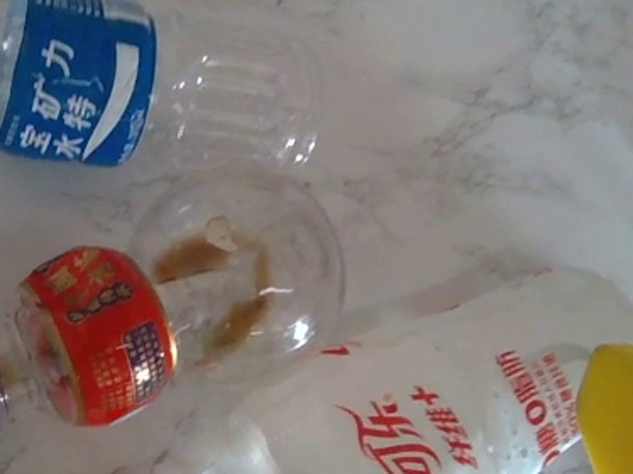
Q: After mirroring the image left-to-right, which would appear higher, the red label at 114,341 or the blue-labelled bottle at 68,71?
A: the blue-labelled bottle
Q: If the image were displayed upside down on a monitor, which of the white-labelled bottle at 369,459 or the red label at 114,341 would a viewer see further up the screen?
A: the white-labelled bottle
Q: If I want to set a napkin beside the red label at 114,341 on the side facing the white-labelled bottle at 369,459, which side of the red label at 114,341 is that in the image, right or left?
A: right
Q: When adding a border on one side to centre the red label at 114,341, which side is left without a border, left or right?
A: right
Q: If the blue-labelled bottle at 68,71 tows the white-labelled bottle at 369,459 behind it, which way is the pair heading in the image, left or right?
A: left
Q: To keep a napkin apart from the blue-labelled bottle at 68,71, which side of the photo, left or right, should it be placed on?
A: right
